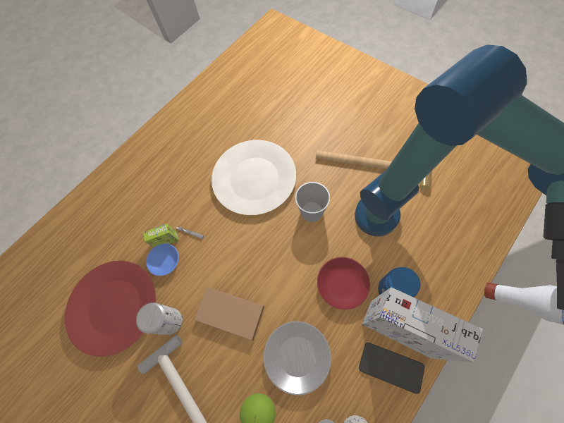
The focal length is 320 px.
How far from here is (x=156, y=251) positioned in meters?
0.902

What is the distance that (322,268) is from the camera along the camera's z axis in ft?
2.750

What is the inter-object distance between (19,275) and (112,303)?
0.997 feet

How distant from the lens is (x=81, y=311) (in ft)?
2.806

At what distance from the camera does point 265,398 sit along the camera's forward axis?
2.329ft

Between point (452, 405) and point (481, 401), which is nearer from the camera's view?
point (481, 401)

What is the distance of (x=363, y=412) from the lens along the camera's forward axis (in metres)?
0.731

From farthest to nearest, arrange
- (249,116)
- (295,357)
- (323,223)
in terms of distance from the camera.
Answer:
1. (249,116)
2. (323,223)
3. (295,357)

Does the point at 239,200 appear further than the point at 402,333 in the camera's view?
Yes

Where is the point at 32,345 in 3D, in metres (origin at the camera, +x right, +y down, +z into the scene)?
(-0.647, 0.348, 0.840)

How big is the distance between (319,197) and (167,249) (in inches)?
17.64

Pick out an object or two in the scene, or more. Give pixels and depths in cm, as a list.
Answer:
- box [229, 313]: 81.2 cm
- plate [254, 177]: 98.0 cm
- bowl [343, 283]: 84.0 cm

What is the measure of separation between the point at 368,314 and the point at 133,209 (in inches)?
28.63

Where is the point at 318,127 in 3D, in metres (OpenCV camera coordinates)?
(0.116, -0.268, 1.038)

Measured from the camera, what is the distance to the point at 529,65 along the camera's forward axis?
6.363ft

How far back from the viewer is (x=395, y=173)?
0.629 m

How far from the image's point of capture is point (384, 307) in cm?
61.0

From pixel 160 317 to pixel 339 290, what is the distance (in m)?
0.435
